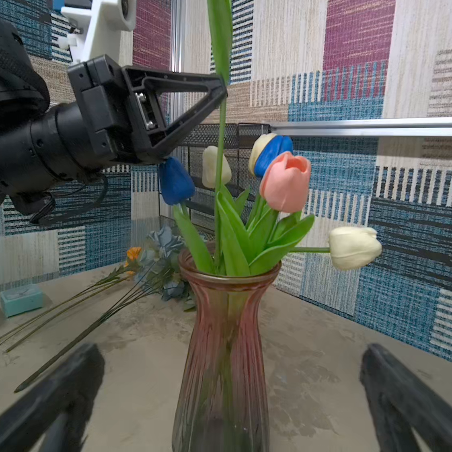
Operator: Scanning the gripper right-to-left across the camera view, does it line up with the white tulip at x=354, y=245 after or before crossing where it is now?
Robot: Before.
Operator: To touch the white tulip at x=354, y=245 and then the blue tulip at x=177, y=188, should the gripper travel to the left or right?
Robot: Left.
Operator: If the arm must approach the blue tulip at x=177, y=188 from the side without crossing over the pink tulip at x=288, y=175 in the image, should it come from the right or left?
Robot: Left.
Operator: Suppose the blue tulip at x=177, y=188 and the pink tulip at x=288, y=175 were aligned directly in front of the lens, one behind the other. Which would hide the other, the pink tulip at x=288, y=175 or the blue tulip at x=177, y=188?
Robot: The pink tulip.
